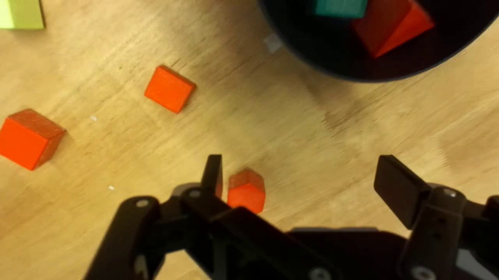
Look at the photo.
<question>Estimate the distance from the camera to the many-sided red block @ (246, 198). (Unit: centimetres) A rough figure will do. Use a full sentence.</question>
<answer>The z-distance from the camera to the many-sided red block @ (246, 198) is 26 cm.</answer>
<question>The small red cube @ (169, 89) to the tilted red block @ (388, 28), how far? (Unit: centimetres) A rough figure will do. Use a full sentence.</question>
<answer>The Euclidean distance from the small red cube @ (169, 89) to the tilted red block @ (388, 28) measures 17 cm.</answer>
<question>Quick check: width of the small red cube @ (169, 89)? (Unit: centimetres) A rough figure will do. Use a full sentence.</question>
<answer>The span of the small red cube @ (169, 89) from edge to edge is 3 cm.</answer>
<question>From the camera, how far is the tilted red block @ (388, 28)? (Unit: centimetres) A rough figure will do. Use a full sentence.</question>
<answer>The estimated depth of the tilted red block @ (388, 28) from the camera is 21 cm.</answer>
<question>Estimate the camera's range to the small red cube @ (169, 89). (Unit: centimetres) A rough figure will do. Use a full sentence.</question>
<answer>The small red cube @ (169, 89) lies at roughly 24 cm from the camera.</answer>
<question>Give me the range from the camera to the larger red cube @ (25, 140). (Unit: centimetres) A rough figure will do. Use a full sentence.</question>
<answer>The scene depth at the larger red cube @ (25, 140) is 24 cm.</answer>
